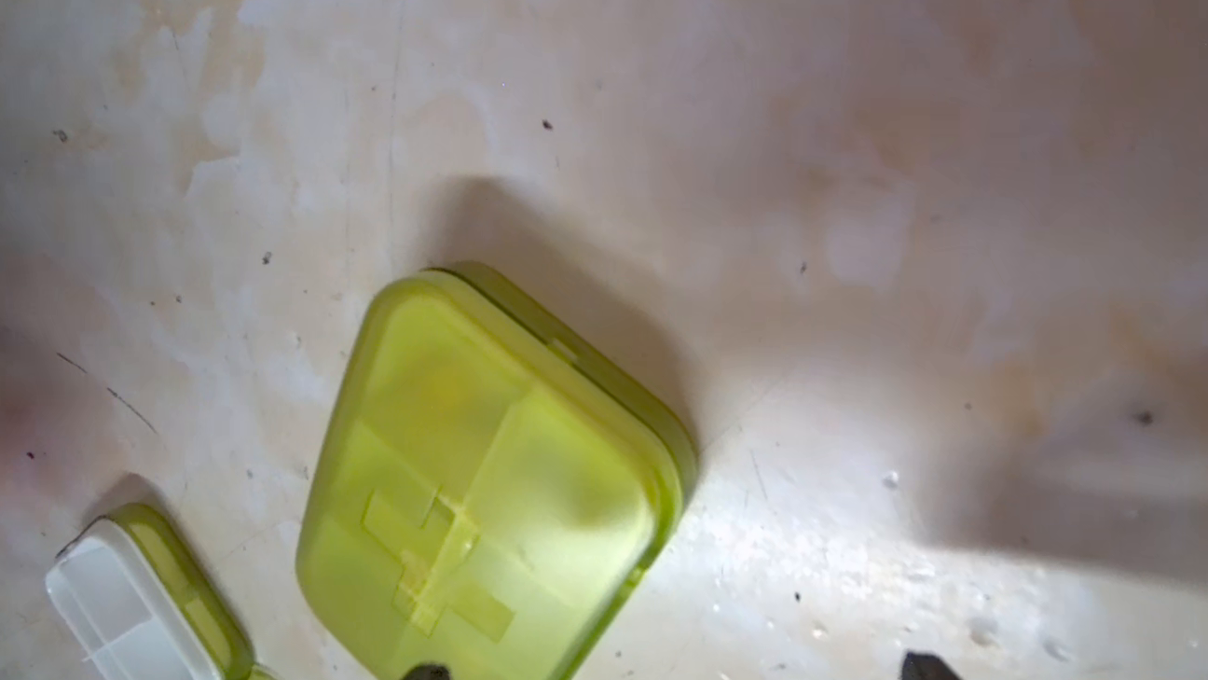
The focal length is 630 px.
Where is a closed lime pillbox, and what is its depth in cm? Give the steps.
Position in the image: (484, 496)
Opposite edges: (334, 408), (621, 609)
Span in the image = sqrt((621 - 334)**2 + (609 - 408)**2) = 350 px
Actual span ~ 6.9 cm
Depth = focal length * actual span / span in the image = 630 * 6.9 / 350 = 12.4 cm
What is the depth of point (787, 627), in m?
0.129
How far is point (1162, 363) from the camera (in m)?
0.091
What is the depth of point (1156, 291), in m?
0.088
